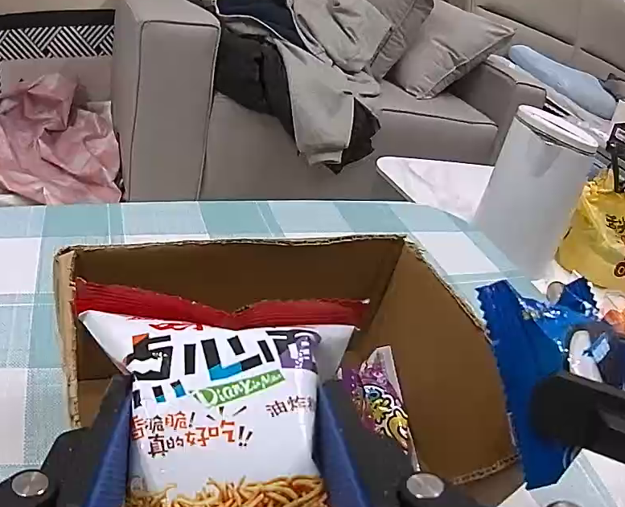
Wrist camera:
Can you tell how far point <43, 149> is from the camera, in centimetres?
Roughly 146.9 centimetres.
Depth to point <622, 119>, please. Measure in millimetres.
Its depth is about 1460 millimetres.
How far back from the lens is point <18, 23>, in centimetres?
The depth is 155.7 centimetres.
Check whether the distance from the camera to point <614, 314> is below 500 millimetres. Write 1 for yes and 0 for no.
0
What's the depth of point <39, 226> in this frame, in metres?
Close to 0.468 metres.
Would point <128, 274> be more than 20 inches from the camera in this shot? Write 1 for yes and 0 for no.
0
